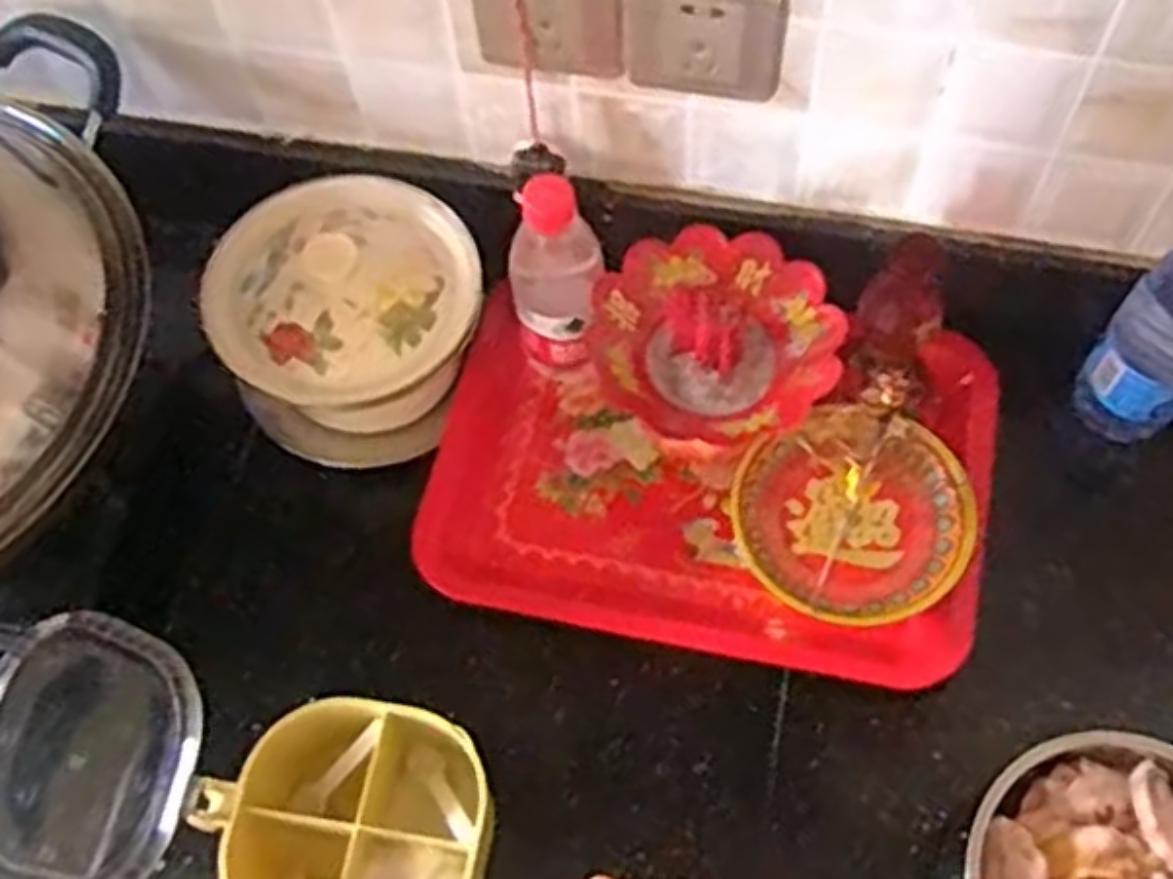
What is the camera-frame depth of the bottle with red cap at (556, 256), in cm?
76.8
